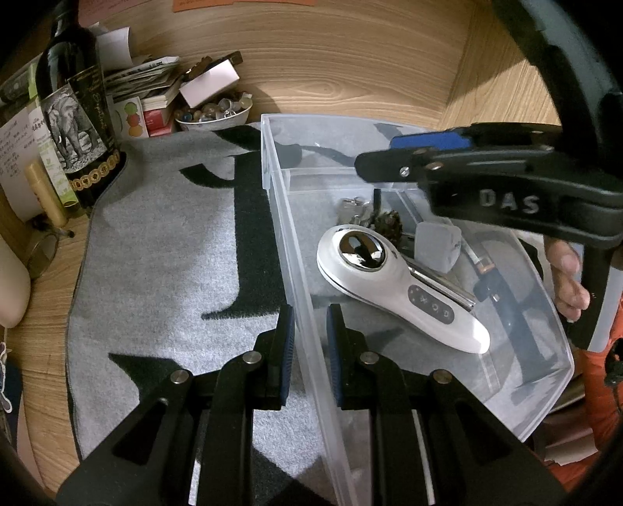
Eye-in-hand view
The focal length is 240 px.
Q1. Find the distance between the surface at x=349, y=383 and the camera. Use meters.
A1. Estimated at 0.069 m.

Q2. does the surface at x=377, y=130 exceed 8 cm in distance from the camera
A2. Yes

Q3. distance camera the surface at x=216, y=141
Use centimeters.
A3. The camera is 24.5 cm from the surface at x=216, y=141.

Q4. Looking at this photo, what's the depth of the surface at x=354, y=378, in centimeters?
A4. 7.1 cm.

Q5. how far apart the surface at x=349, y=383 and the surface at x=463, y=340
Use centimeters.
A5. Best guess: 11.4 cm.

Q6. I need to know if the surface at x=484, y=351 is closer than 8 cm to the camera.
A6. No

